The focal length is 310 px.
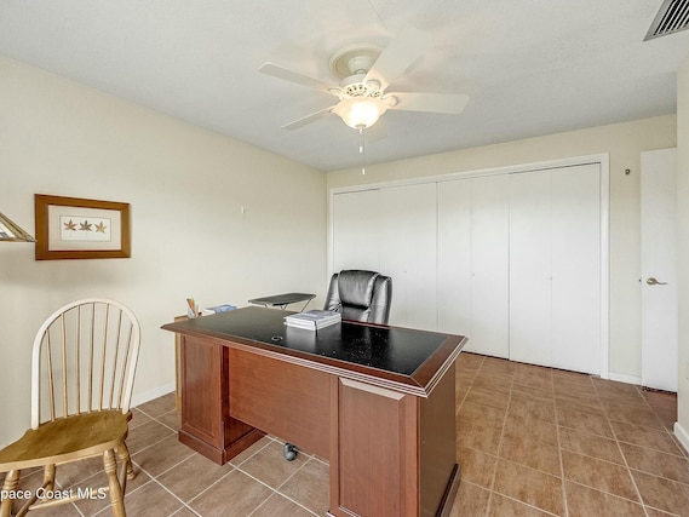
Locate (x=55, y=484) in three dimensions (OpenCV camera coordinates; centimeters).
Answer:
(-148, 115, 152)

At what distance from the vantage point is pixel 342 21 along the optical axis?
1.55m

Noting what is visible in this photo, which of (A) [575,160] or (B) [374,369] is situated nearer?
(B) [374,369]

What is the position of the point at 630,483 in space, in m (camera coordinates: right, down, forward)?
(1.45, 1.15, 1.68)

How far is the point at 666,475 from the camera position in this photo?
1.75 meters

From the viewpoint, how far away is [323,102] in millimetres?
2430

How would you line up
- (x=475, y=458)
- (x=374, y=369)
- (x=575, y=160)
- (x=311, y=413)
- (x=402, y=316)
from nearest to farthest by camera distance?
1. (x=374, y=369)
2. (x=311, y=413)
3. (x=475, y=458)
4. (x=575, y=160)
5. (x=402, y=316)

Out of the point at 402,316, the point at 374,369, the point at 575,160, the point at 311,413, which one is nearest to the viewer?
the point at 374,369

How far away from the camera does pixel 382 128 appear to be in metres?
2.21

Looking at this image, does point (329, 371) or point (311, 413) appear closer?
point (329, 371)

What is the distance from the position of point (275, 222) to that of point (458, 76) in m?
2.39

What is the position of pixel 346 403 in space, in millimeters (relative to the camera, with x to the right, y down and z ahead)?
(5, 592, 1283)

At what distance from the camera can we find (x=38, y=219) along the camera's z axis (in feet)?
6.09

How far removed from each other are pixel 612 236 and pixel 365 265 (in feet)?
8.52

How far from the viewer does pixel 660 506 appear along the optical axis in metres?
1.54

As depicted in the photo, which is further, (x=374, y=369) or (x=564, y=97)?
(x=564, y=97)

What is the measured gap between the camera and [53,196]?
1.92m

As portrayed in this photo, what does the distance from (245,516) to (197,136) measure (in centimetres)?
283

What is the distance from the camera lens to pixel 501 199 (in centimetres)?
351

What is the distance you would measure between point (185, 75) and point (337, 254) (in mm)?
3005

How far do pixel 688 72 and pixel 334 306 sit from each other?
270 cm

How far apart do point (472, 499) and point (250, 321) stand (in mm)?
1491

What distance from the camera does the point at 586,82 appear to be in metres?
2.26
